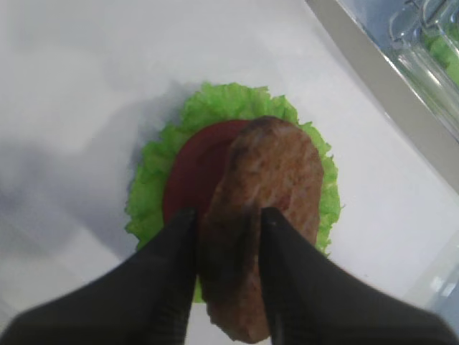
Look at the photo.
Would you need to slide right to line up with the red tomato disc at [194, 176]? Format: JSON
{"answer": false}
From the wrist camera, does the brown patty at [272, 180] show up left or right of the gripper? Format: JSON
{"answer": "right"}
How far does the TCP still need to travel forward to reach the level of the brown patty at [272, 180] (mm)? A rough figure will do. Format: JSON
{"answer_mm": 13}
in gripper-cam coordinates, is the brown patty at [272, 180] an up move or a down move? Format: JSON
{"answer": "up"}
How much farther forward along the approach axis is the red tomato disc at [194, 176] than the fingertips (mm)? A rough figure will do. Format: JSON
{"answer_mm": 52}
